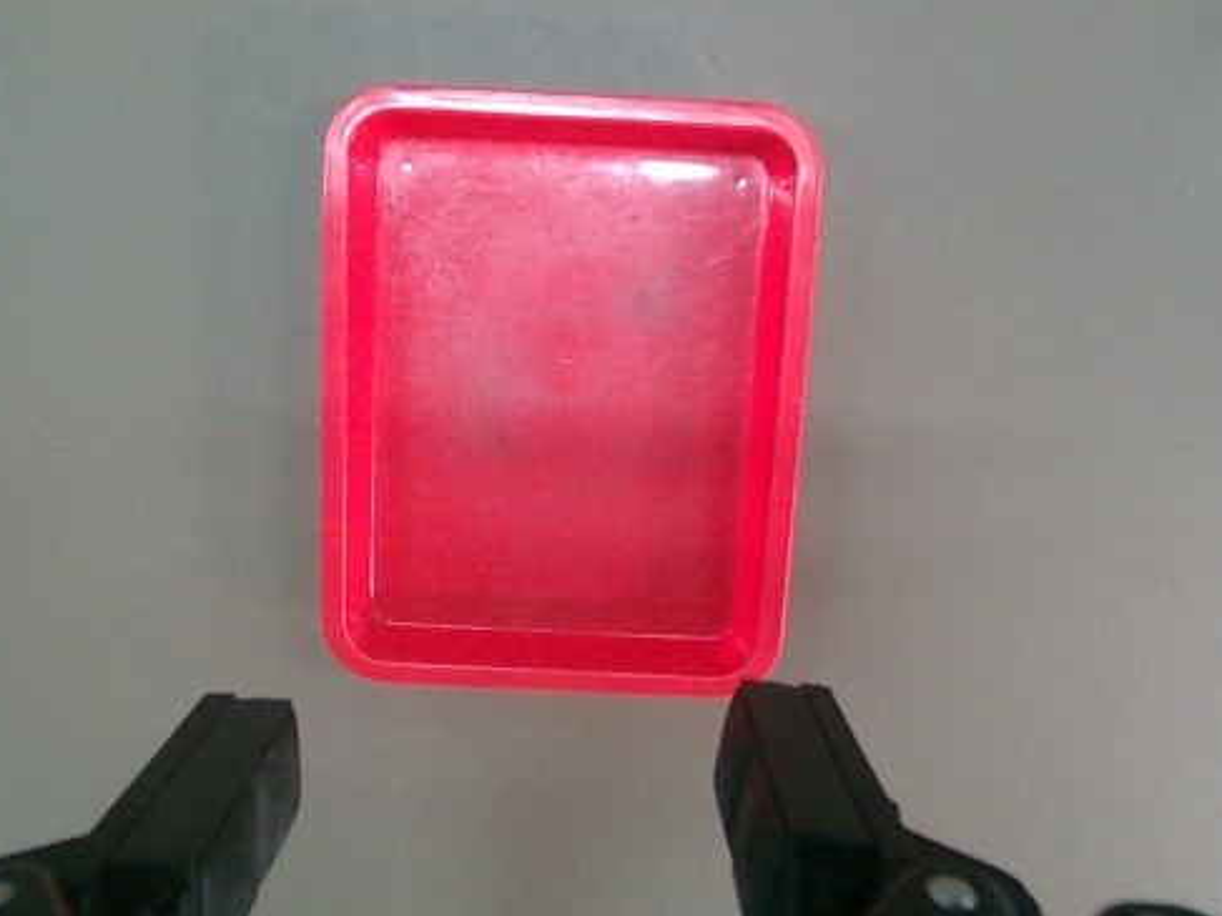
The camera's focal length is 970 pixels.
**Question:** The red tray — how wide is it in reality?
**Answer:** 262 millimeters

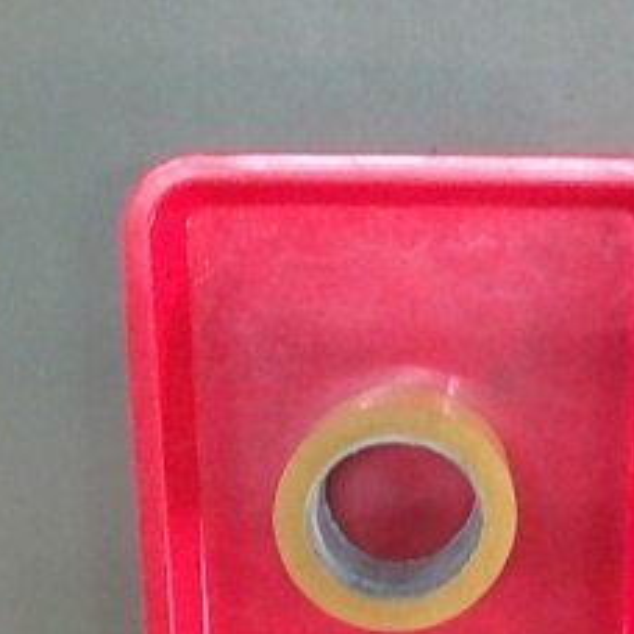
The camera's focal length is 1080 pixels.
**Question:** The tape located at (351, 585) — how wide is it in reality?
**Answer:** 114 millimeters

